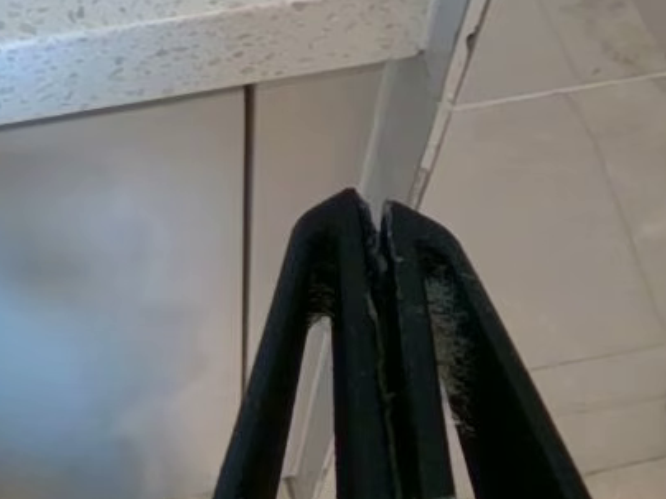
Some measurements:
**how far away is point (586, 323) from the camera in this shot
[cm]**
65.7 cm

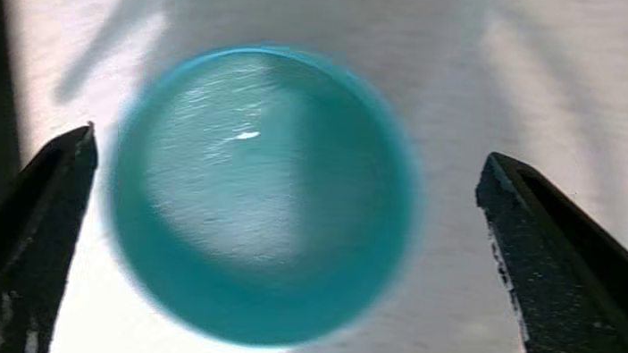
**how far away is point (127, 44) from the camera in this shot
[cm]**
23.4 cm

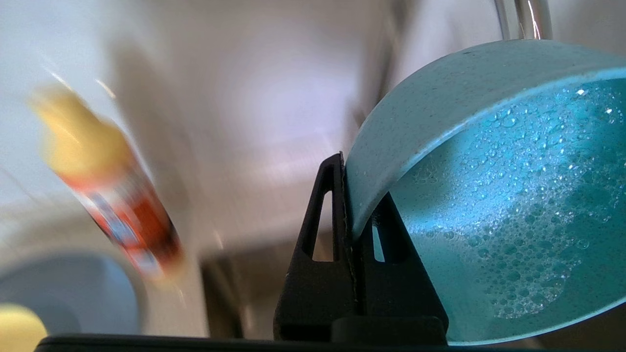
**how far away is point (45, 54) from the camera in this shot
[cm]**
28.9 cm

